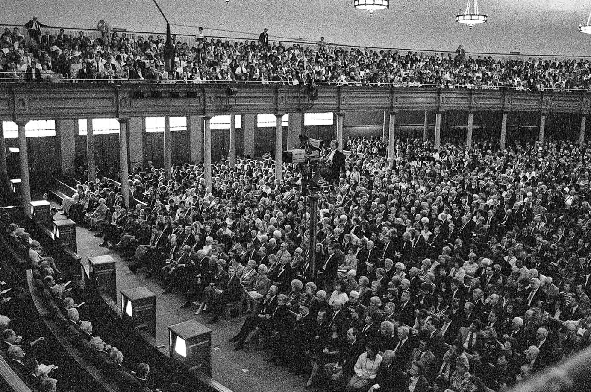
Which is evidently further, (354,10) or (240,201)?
(354,10)

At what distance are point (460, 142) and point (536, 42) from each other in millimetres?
11576

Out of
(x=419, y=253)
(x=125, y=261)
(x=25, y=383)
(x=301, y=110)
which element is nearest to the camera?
(x=25, y=383)

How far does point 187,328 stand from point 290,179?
12.9 meters

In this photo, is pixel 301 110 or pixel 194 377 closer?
pixel 194 377

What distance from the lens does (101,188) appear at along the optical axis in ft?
67.8

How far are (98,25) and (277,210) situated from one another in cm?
1531

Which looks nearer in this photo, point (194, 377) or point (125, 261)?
point (194, 377)

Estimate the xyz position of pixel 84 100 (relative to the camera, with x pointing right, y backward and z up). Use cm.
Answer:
(-693, -1805, 316)

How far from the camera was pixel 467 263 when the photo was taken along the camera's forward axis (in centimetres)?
1105

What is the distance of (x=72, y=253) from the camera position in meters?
13.5

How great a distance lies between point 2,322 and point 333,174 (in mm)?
6574

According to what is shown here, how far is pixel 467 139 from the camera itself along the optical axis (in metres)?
30.1

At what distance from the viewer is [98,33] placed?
25.5 metres

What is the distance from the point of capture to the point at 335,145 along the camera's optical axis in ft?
39.3

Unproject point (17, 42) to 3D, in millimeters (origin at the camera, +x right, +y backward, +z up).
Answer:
(-9522, -18796, 5265)

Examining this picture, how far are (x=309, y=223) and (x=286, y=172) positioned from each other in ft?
34.0

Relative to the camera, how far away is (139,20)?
26.6m

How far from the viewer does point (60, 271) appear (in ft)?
39.9

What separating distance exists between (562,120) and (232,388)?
3372 cm

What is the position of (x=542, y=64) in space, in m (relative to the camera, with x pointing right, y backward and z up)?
(15.72, -34.92, 8.39)

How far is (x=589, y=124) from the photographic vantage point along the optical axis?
35.6 meters

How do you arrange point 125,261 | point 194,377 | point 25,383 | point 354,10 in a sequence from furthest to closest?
point 354,10, point 125,261, point 194,377, point 25,383
